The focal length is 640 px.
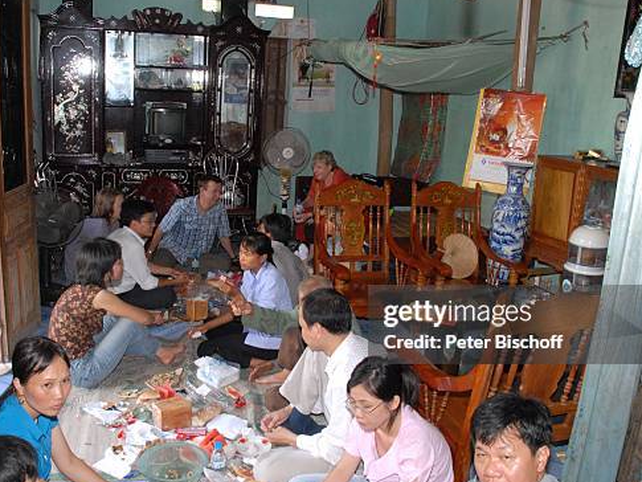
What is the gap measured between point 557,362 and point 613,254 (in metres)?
0.50

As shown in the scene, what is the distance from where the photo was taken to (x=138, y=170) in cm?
689

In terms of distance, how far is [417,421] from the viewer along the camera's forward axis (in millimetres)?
2156

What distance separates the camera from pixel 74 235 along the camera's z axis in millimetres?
4850

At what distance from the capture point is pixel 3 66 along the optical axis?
12.6 ft

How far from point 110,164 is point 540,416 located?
19.2 ft

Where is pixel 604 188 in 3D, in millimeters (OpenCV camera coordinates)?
(1815, -336, 4198)

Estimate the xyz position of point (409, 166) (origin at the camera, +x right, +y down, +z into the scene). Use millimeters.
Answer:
(1079, -913, 7884)

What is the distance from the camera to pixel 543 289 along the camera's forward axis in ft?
13.6

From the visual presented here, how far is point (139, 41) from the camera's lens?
22.6ft

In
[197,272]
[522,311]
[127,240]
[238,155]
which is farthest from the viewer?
[238,155]

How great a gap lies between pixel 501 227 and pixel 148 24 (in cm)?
445

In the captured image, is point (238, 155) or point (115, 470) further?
point (238, 155)

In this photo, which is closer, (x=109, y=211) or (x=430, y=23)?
(x=109, y=211)

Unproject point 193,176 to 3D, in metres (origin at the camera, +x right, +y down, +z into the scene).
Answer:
(-1.42, -0.72, 7.12)

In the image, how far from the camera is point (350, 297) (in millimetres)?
4305

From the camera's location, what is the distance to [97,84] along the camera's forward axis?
265 inches

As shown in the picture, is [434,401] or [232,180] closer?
[434,401]

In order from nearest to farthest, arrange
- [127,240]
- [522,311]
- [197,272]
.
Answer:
[522,311] < [127,240] < [197,272]

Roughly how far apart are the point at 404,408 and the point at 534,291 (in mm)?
2024

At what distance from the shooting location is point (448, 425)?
9.23 ft

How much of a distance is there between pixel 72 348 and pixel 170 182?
3.42 m

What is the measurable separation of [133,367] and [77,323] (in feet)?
2.25
